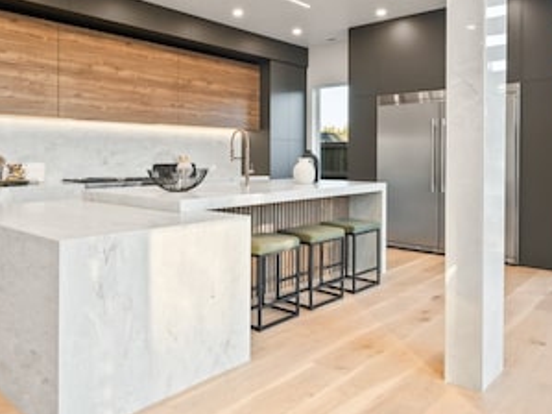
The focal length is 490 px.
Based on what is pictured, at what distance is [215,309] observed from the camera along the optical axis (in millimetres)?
2521

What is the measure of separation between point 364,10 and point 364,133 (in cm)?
154

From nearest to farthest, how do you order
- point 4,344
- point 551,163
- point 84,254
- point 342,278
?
point 84,254 → point 4,344 → point 342,278 → point 551,163

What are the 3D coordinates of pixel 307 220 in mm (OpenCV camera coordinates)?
(253, 99, 4240)

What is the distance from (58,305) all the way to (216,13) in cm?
457

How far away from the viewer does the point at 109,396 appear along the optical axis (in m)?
2.10

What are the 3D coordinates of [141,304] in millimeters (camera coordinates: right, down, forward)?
(-594, 412, 2160)

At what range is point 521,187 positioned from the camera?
5.19 m

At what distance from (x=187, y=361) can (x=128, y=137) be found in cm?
379

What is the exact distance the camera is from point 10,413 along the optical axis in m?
2.18

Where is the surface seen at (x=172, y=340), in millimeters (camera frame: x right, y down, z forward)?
(-487, 608, 2324)

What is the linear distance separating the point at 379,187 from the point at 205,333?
2490 mm

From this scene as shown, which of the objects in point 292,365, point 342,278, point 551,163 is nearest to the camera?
point 292,365

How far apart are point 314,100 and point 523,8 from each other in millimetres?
3191

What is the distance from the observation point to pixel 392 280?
4578 mm

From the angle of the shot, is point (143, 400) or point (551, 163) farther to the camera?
point (551, 163)

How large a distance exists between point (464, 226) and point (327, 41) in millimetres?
5169

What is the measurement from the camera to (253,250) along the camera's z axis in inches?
125

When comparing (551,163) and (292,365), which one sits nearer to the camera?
(292,365)

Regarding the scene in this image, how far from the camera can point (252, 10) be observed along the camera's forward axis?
5446 mm

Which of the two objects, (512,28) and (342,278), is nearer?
(342,278)

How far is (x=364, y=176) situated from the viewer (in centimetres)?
636

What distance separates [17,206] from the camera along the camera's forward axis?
3006 mm
